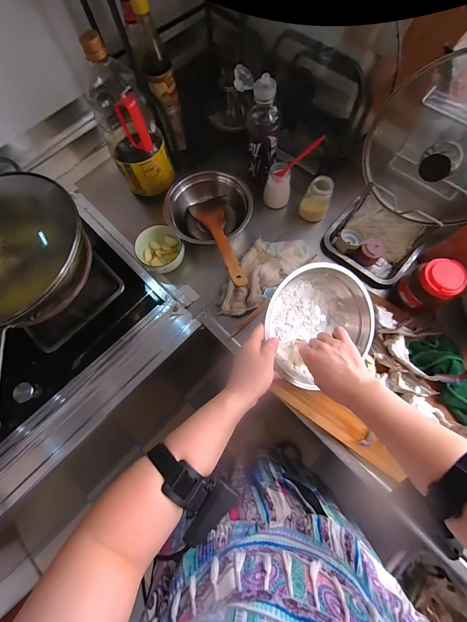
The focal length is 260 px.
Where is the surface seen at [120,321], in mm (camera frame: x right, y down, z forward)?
(-247, 22, 572)

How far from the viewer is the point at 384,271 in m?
0.601

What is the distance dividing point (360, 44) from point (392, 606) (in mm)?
986

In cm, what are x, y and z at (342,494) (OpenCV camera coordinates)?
(46.2, 77.8, 110.7)

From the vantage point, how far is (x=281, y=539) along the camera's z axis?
12.76 inches

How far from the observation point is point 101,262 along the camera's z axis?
2.009 ft

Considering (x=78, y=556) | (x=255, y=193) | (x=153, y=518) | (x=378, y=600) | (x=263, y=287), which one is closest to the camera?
(x=78, y=556)

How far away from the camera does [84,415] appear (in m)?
0.520

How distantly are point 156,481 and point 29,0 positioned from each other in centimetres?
88.4

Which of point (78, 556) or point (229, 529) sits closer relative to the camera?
point (78, 556)

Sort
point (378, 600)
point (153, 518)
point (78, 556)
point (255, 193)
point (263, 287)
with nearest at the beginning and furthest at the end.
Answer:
1. point (78, 556)
2. point (153, 518)
3. point (378, 600)
4. point (263, 287)
5. point (255, 193)

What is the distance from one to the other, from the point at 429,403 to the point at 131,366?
1.908 ft

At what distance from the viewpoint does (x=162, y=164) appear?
0.613m

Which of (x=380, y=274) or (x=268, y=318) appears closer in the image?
(x=268, y=318)

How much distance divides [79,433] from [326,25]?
104.8 cm

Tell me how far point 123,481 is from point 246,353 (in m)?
0.209

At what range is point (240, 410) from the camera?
33.3 cm

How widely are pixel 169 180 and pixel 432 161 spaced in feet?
1.779

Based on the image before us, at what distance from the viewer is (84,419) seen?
518 millimetres

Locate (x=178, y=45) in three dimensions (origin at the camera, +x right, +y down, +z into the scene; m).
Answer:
(-0.161, -0.772, 0.760)

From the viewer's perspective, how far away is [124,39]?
0.510m

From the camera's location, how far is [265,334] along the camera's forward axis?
414 mm

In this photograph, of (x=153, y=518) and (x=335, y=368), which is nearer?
(x=153, y=518)
